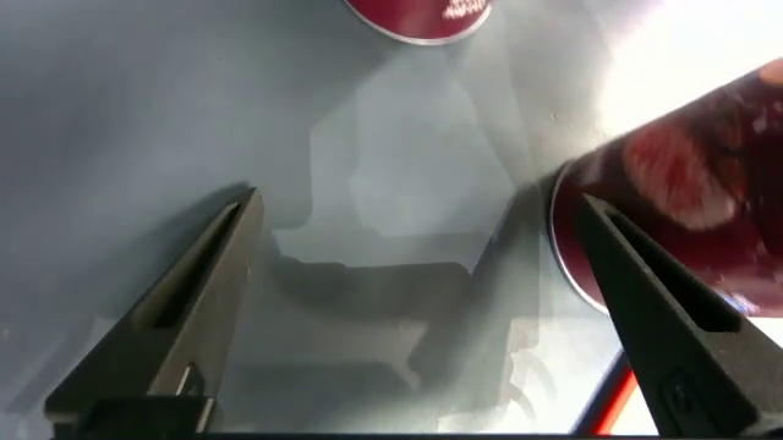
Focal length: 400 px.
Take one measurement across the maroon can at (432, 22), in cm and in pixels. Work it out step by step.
Real size ~ 4.5 cm
Edges: (366, 22), (482, 22)
Size in pixels = 482 - 366 = 116 px
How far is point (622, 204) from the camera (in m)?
0.116
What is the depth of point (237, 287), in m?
0.108
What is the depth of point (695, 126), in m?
0.096
